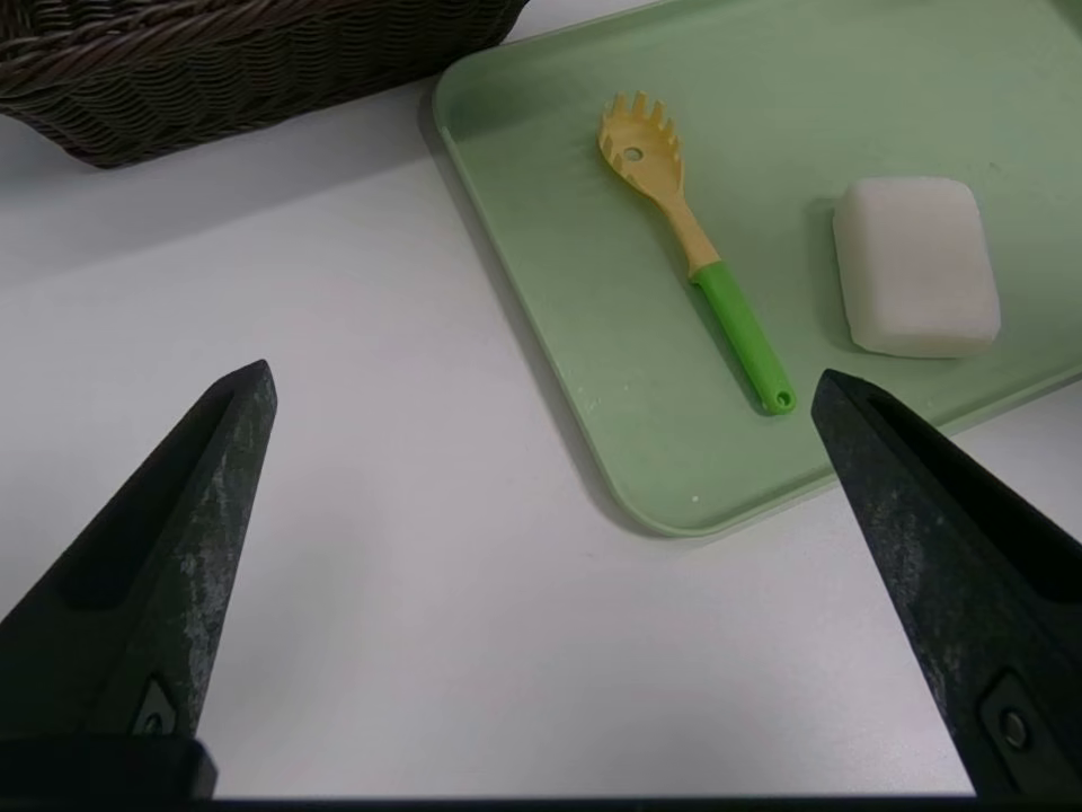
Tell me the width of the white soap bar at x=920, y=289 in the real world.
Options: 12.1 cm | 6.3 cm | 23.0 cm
6.3 cm
